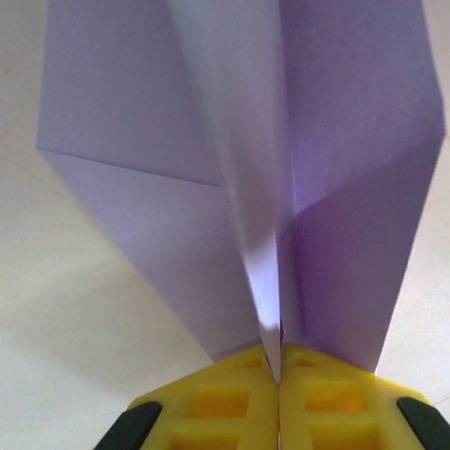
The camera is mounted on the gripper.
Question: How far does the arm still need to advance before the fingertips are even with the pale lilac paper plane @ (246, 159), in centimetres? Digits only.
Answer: 1.9

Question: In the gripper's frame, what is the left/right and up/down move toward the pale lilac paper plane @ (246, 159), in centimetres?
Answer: left 0.8, then up 4.7

